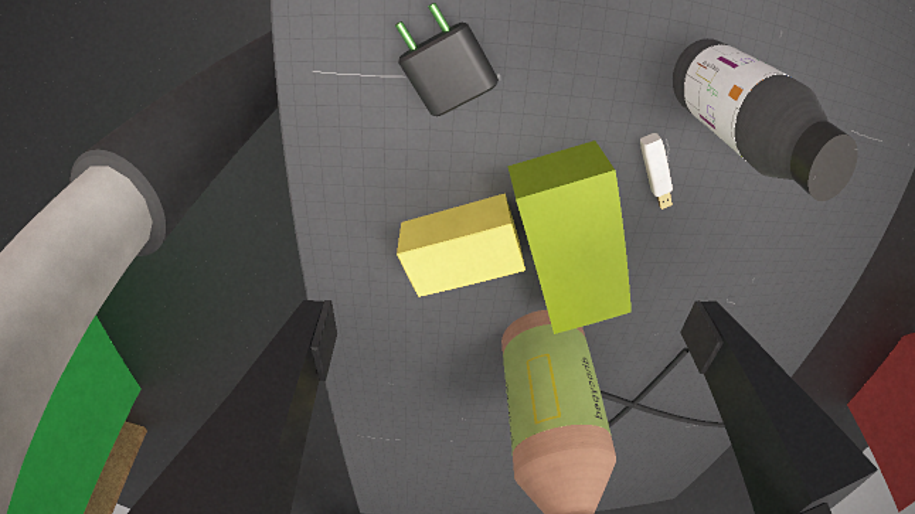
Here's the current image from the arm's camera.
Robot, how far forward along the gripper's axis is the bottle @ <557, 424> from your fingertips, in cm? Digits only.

5.3

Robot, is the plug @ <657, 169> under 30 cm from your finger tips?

Yes.

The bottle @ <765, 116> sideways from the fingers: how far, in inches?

4.4 to the right

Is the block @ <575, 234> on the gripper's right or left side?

right

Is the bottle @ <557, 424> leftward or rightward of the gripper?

right

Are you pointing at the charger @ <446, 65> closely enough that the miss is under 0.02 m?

No.

